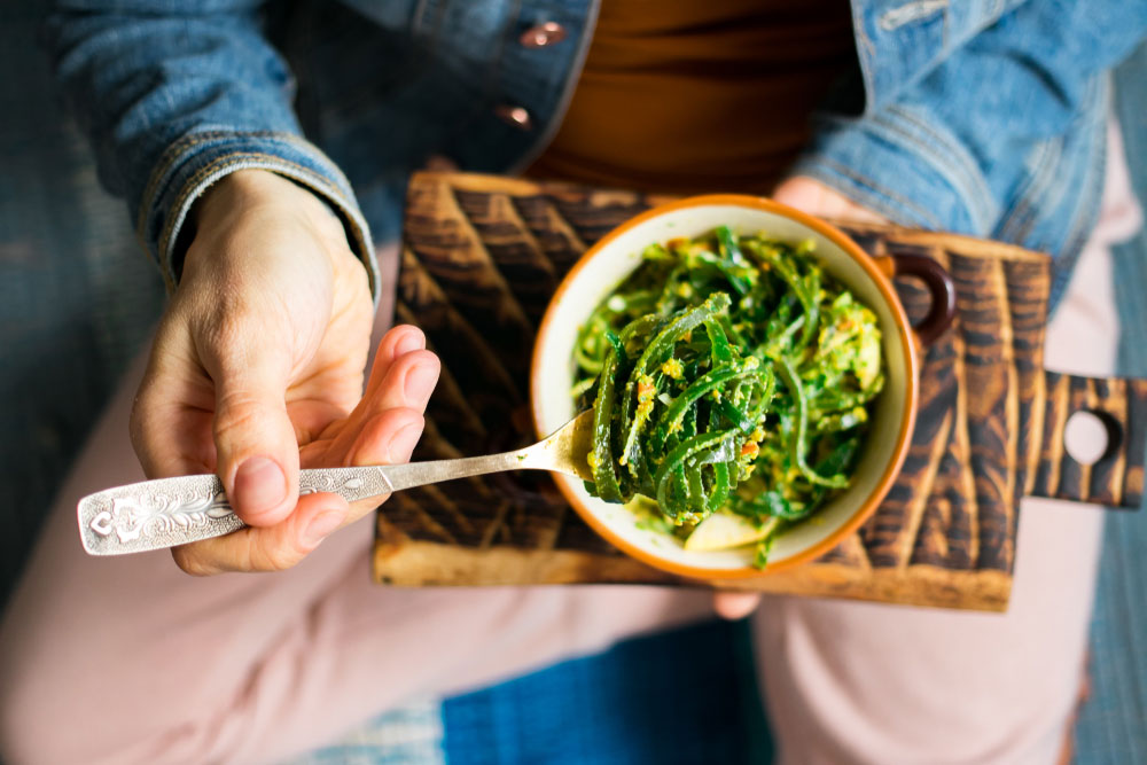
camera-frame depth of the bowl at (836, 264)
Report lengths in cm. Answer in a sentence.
From where the picture was taken, the bowl at (836, 264) is about 39.1 centimeters away.
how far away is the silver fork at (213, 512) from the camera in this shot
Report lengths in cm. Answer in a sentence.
The silver fork at (213, 512) lies at roughly 33.6 centimeters from the camera.
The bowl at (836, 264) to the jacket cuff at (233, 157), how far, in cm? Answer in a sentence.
The segment joining the bowl at (836, 264) and the jacket cuff at (233, 157) has a length of 22.9 centimeters.
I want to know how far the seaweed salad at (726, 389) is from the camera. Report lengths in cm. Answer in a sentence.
The z-distance from the camera to the seaweed salad at (726, 389) is 36.1 centimeters.
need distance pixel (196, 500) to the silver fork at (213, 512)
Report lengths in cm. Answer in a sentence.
The silver fork at (213, 512) lies at a distance from pixel (196, 500) of about 0.6 centimeters.
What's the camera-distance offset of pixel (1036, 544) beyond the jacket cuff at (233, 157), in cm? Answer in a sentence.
Pixel (1036, 544) sits deeper in the scene than the jacket cuff at (233, 157), by 12.4 centimeters.
